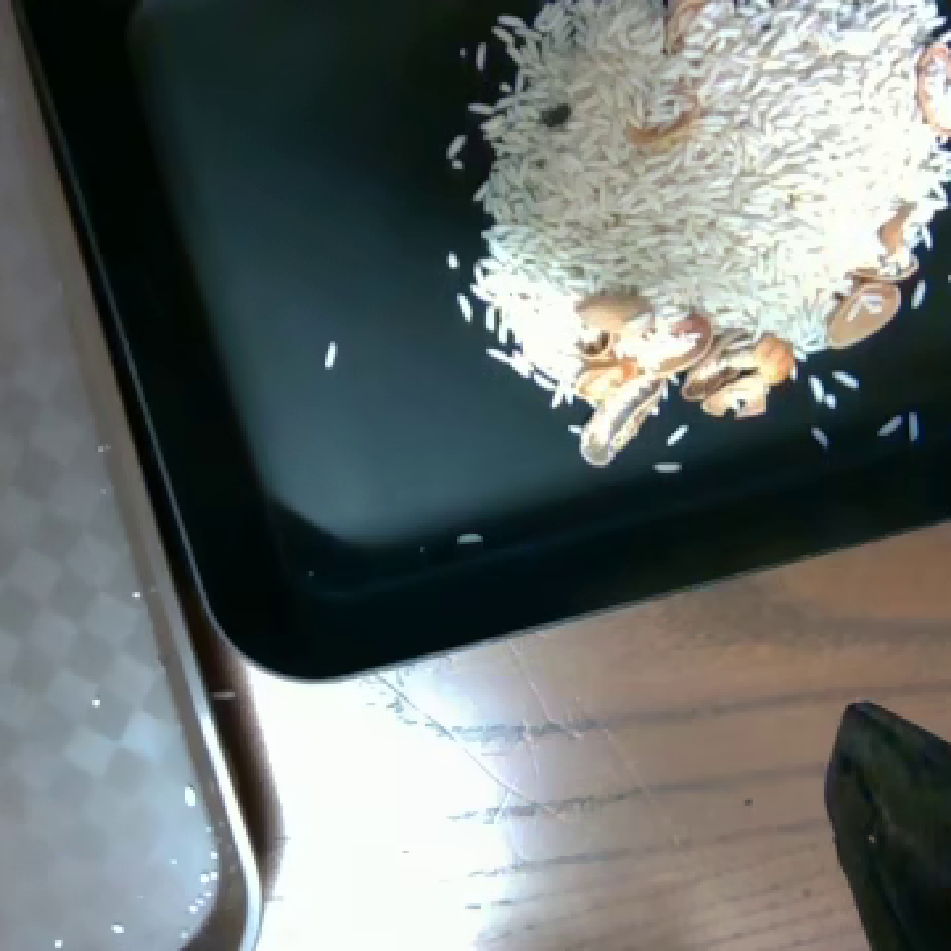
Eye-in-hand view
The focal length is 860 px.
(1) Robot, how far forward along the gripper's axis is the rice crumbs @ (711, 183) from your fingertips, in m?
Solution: 0.150 metres
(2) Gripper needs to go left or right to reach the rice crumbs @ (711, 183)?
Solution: right
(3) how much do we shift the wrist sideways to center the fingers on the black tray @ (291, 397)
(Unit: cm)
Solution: left 2.7 centimetres
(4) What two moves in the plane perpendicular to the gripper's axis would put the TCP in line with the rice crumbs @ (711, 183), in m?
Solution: right 0.079 metres / up 0.048 metres
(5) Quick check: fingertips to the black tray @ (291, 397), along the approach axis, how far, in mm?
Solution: 144 millimetres
